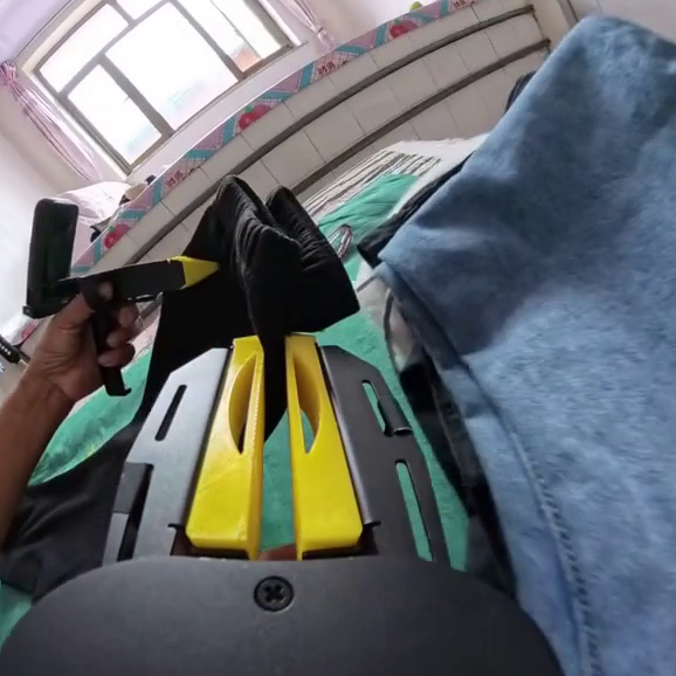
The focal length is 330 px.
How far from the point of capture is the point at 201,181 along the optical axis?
1242 mm

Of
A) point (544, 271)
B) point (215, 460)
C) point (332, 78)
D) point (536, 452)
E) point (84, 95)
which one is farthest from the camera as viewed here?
point (84, 95)

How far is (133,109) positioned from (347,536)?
13.112 feet

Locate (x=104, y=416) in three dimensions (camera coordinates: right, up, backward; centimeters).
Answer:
(-52.5, -18.1, -61.2)

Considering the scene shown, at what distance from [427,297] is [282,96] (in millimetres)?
1391

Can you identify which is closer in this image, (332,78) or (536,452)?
(536,452)

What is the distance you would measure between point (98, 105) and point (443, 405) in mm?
4103

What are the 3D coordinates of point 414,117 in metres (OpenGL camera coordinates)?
(0.391, 1.021, -1.342)

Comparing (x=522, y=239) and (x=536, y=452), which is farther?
(x=522, y=239)

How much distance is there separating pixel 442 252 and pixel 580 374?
0.110 metres

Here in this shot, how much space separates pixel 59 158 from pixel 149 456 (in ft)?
12.978

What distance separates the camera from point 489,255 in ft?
0.628

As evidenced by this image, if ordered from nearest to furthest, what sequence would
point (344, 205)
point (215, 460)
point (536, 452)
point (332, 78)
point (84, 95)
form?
point (215, 460) < point (536, 452) < point (344, 205) < point (332, 78) < point (84, 95)

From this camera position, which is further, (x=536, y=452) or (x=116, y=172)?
(x=116, y=172)

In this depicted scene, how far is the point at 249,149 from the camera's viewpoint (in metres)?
1.229

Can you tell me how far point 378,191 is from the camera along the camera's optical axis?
0.574 m

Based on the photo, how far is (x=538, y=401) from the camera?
131mm

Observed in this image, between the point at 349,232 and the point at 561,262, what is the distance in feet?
1.310

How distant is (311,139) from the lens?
128.4cm

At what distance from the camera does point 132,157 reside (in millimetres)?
2770

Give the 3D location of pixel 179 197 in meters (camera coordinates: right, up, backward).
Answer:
(-0.671, 0.622, -1.245)

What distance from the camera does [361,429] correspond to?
0.272ft

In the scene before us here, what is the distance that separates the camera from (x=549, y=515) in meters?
0.102
